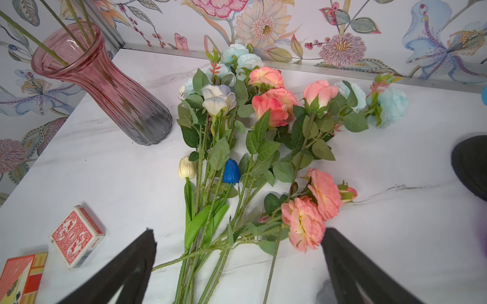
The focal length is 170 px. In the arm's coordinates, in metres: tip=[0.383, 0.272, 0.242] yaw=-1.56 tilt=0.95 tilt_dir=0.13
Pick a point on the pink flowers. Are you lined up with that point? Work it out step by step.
Pink flowers: pixel (274, 105)
Where the gripper would land if it went straight down: (259, 241)
Error right in the picture ≈ 0.039 m
Error up in the picture ≈ 0.196 m
Picture right, in the arm's axes = (cos(yaw), sin(yaw)) = (cos(-1.56), sin(-1.56)) = (0.011, -1.000)
Picture up, in the arm's axes = (-sin(yaw), cos(yaw)) = (1.000, 0.011)
Move = error right × picture right + error up × picture up = 0.039 × (0.011, -1.000) + 0.196 × (1.000, 0.011) = (0.196, -0.037) m
Target = tip + move = (0.383, 0.272) + (0.196, -0.037) = (0.579, 0.235) m
Length of the move = √(0.196² + (-0.037)²) = 0.199 m
Lined up (within 0.02 m)? 0.199 ≥ 0.02, so no
